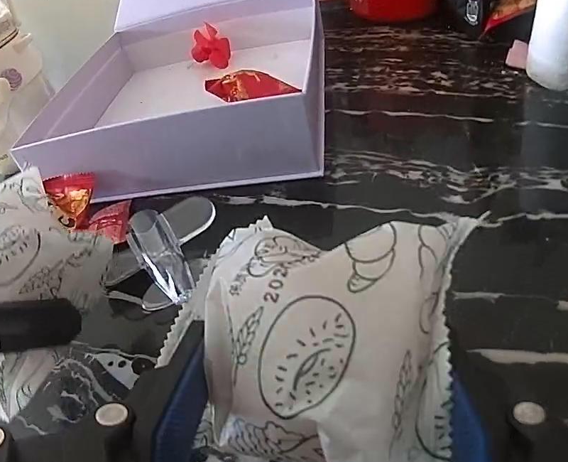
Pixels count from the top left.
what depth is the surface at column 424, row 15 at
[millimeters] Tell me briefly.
That's 421 millimetres.

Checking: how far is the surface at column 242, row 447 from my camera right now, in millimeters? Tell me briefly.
Looks like 110 millimetres.

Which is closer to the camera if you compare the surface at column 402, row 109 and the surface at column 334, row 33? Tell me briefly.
The surface at column 402, row 109 is in front.

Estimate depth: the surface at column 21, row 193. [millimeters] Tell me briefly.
I'd estimate 170 millimetres.

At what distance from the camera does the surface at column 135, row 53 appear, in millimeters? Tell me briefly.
Roughly 445 millimetres.

